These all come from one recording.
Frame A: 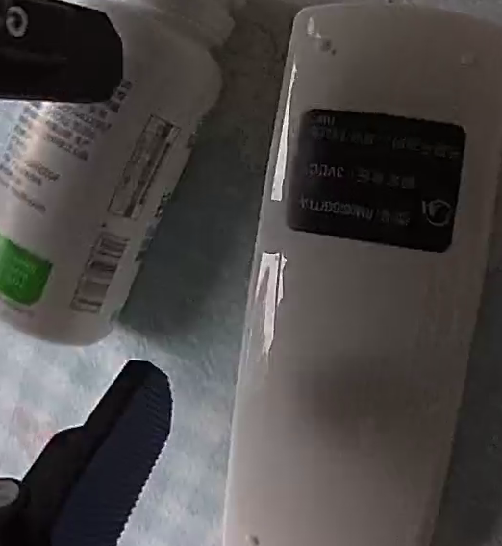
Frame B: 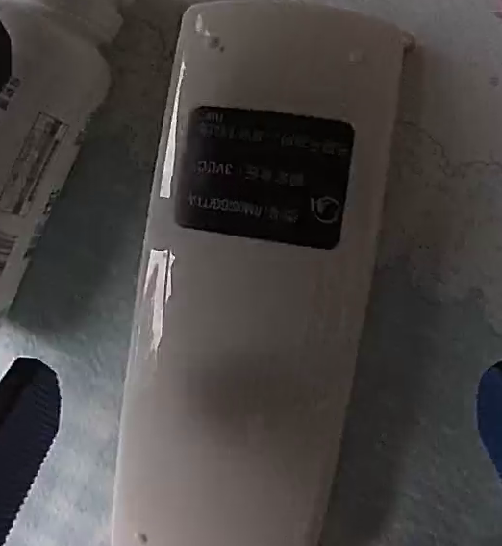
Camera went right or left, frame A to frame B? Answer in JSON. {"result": "right"}
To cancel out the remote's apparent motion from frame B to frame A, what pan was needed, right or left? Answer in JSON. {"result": "right"}
